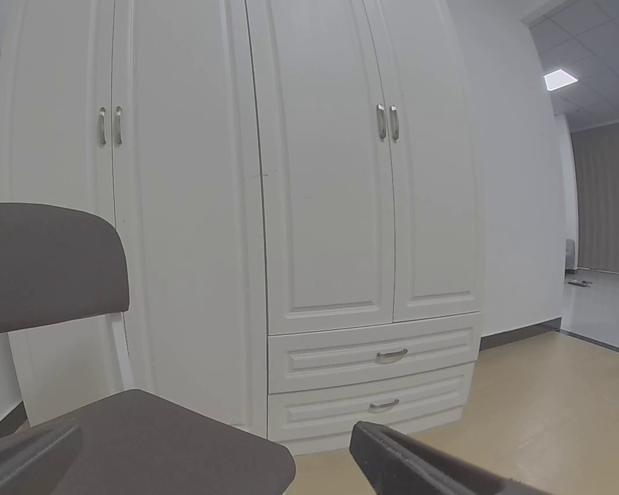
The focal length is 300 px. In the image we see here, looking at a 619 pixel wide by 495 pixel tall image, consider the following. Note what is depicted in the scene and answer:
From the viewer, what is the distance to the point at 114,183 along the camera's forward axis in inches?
26.07

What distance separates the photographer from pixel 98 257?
0.440m

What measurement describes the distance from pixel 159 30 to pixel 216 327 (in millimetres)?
874

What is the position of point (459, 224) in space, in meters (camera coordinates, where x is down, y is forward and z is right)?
(-0.083, 1.012, 0.508)

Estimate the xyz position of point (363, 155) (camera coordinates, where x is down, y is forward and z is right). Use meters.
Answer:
(-0.265, 0.888, 0.162)

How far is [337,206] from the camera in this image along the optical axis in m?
0.866

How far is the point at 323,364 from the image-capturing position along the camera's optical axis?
0.863 meters

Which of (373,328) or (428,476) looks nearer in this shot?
(428,476)

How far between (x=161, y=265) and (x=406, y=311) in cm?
74.8

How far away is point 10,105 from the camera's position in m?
0.539

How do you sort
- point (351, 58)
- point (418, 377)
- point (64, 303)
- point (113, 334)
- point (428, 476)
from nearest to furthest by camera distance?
1. point (428, 476)
2. point (64, 303)
3. point (113, 334)
4. point (351, 58)
5. point (418, 377)

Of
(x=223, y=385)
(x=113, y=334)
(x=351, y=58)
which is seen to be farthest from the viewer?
(x=351, y=58)

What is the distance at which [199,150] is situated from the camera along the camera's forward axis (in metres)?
0.736

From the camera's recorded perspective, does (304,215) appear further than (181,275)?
Yes

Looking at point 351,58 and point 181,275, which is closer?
point 181,275

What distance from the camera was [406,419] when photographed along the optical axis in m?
0.985

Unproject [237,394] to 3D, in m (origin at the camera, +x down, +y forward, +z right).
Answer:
(0.428, 0.788, -0.191)

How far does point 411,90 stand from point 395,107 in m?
0.099

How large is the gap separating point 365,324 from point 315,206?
37.9cm

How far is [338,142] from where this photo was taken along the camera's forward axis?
86.3cm

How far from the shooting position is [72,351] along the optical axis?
24.37 inches

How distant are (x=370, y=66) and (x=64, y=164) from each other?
94.9 centimetres

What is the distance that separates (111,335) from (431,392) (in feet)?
3.428
